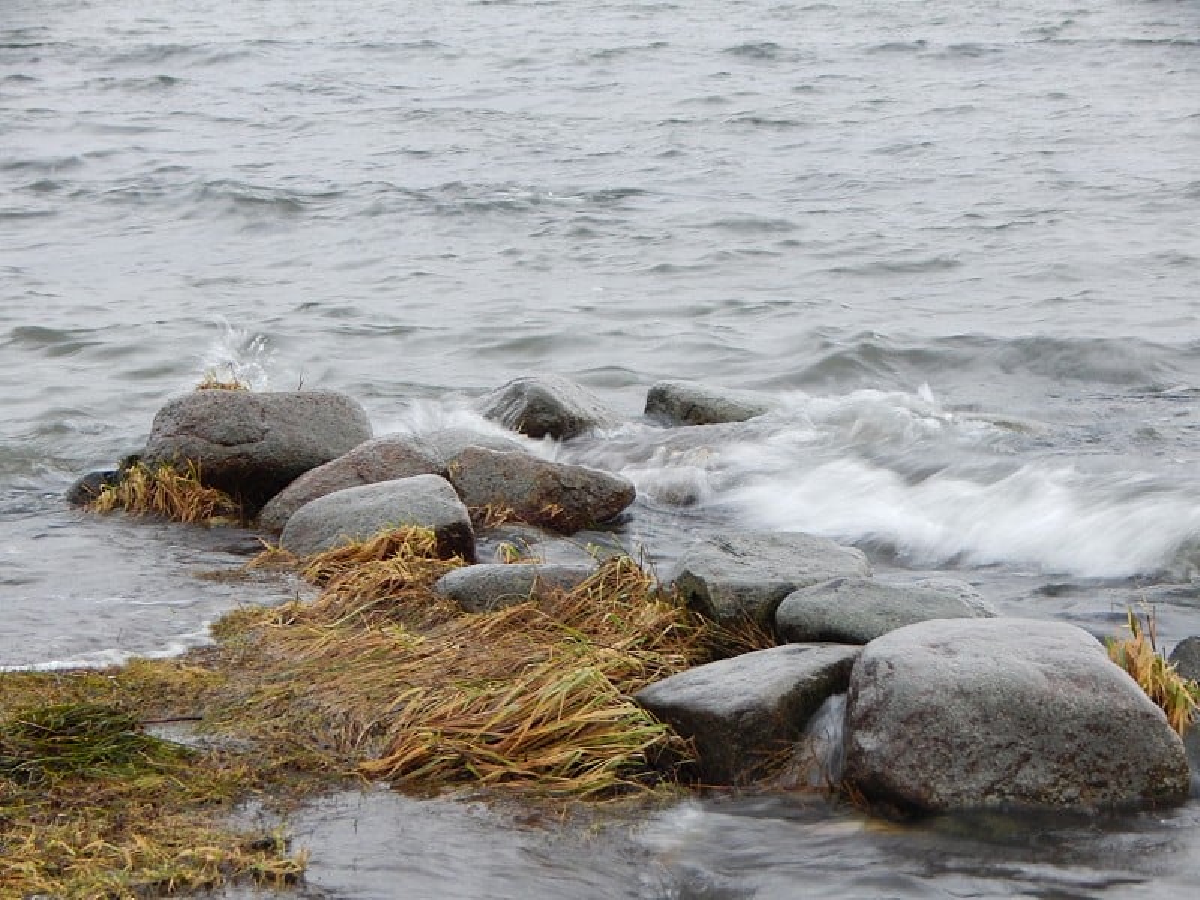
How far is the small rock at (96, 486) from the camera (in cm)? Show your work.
Edge pixels: (67, 501), (118, 470)
Real size ≈ 34.9 cm
Size in pixels = sqrt((118 - 67)^2 + (501 - 470)^2) = 60 px
Focal length ≈ 3180 px
Distance from the camera = focal length * real size / size in pixels = 3180 * 34.9 / 60 = 1849.7 cm
